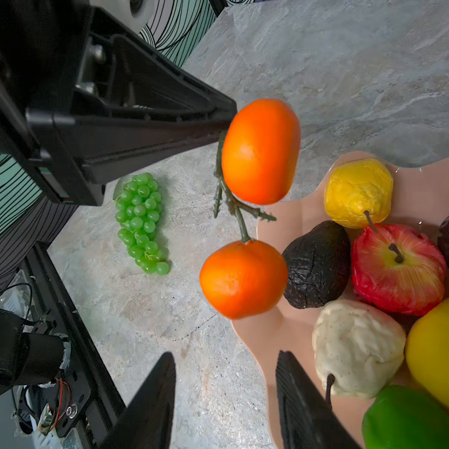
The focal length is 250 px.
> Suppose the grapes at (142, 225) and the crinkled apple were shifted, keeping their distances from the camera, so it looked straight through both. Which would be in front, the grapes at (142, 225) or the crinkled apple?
the crinkled apple
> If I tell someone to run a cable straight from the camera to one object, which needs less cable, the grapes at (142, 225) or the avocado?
the avocado
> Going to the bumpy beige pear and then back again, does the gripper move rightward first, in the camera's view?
yes
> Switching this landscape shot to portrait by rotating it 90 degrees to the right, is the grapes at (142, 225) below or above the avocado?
above
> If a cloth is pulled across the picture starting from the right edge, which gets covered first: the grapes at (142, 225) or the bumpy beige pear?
the bumpy beige pear
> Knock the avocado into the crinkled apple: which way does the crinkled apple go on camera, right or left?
right
